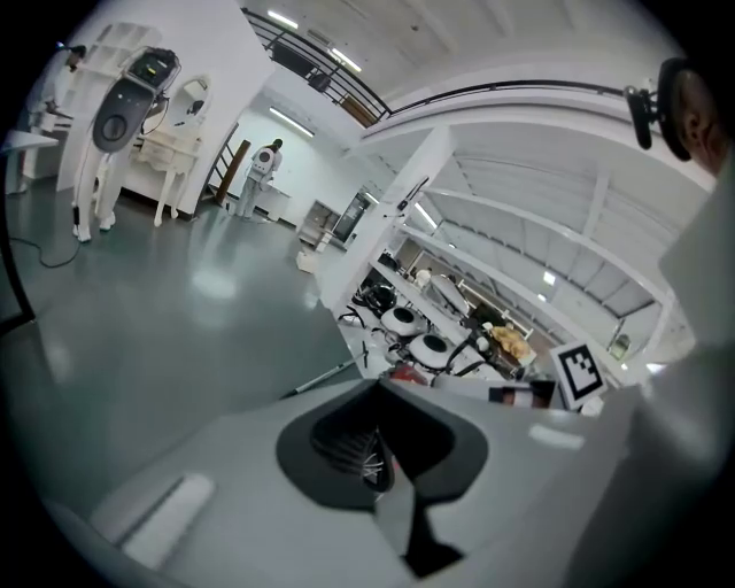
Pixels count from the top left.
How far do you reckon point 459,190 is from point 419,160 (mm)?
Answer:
1665 mm
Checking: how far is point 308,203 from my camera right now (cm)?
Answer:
421.2 cm
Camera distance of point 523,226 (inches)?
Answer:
35.2 in
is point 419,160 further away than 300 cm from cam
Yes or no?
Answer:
No
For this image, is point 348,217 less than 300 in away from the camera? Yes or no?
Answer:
Yes
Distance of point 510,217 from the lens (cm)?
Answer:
91.8 cm
